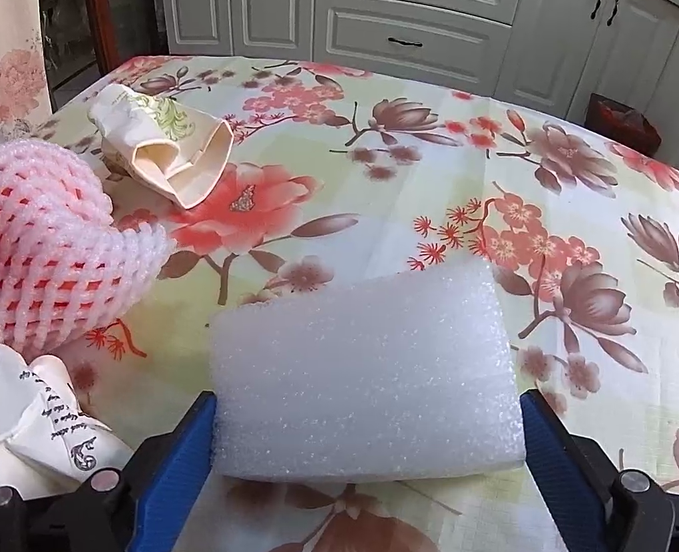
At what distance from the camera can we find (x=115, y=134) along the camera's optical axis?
18.2cm

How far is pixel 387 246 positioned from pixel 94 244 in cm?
12.8

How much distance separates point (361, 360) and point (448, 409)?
2.5 centimetres

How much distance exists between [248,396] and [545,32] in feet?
5.027

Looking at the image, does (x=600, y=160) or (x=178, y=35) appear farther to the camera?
(x=178, y=35)

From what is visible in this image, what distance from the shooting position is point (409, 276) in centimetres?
11.0

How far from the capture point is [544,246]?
0.646ft

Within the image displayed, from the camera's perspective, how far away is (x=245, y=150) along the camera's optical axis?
24.2 cm

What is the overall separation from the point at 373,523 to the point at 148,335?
116 mm

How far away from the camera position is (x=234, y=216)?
20.4 cm

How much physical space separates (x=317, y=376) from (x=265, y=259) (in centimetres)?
9.2

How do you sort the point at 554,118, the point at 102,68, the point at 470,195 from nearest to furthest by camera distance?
the point at 470,195, the point at 554,118, the point at 102,68

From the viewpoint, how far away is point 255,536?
0.112 m

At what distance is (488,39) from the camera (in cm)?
122.7

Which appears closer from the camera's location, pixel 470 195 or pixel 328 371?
pixel 328 371

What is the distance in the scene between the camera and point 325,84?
303mm

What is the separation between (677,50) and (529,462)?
1.580 m

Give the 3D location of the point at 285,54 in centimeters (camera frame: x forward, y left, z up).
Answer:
(154.3, 23.8, 92.9)

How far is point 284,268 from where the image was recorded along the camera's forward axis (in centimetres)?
18.3

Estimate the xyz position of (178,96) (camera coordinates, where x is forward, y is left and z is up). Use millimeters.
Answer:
(295, 133, 146)

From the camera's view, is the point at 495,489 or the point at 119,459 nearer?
the point at 119,459

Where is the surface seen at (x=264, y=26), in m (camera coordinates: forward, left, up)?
(1.466, 0.328, 1.039)

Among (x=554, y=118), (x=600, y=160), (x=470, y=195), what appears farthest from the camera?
(x=554, y=118)
